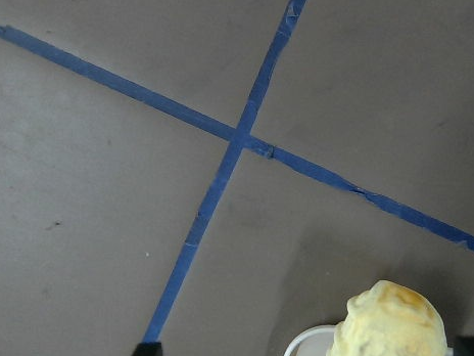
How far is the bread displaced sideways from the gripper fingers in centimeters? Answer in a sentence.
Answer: The left-right offset of the bread with respect to the end effector is 6.1 centimeters right.
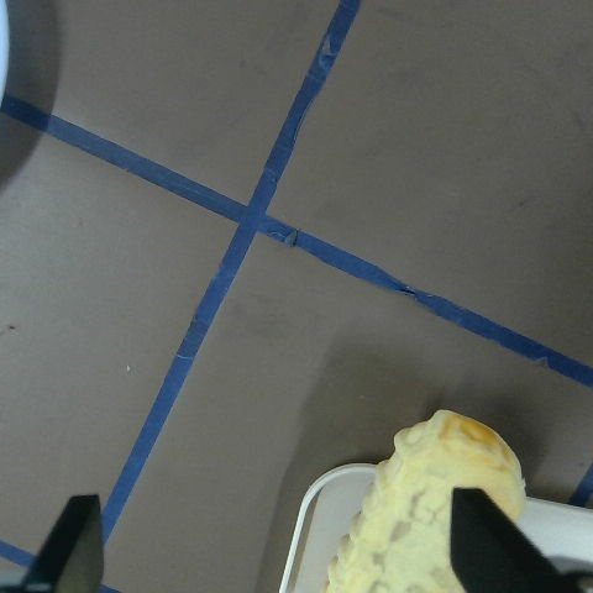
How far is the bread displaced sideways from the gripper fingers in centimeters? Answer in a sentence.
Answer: The left-right offset of the bread with respect to the end effector is 6.8 centimeters right.
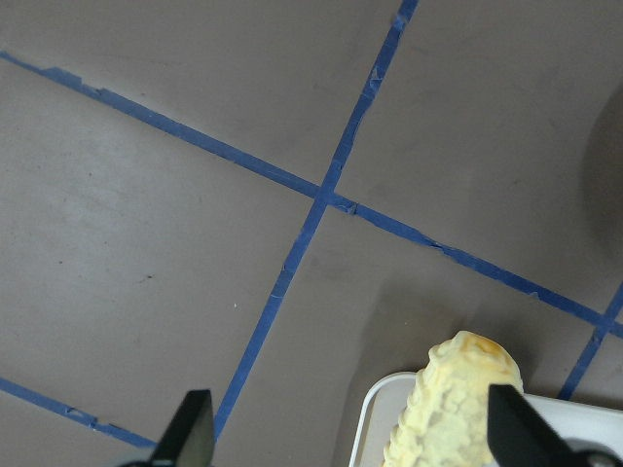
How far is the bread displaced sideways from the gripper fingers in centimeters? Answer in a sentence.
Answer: The left-right offset of the bread with respect to the end effector is 7.2 centimeters right.
